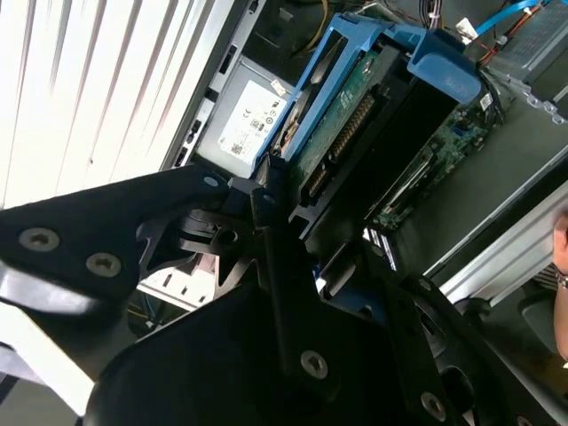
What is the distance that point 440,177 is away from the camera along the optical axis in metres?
0.530

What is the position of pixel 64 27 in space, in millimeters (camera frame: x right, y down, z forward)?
(-289, -243, 461)

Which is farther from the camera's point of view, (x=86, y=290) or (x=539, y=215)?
(x=539, y=215)

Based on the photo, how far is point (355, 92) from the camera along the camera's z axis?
12.4 cm

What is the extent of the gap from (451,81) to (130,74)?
495 millimetres

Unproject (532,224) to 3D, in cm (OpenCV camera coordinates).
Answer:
(42.3, 2.3, 58.7)

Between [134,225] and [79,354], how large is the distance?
30 mm

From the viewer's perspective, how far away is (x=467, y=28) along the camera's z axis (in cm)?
38.2

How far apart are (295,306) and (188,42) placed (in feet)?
1.560

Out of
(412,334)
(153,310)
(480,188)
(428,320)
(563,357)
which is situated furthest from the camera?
(153,310)

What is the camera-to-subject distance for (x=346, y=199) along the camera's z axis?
123 mm

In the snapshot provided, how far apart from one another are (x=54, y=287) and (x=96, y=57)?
521 mm

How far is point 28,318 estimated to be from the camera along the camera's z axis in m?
0.062

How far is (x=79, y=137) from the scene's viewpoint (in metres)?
0.546

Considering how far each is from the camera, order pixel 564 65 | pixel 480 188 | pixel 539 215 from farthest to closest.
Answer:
pixel 539 215 → pixel 480 188 → pixel 564 65

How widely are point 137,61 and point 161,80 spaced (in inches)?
1.54

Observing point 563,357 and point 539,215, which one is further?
point 563,357

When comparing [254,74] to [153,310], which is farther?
[153,310]

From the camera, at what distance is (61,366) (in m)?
0.061

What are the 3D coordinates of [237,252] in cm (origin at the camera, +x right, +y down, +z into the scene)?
(-1.4, 1.3, 10.9)

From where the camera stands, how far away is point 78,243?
0.228ft

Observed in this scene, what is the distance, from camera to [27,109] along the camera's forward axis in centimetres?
52.7
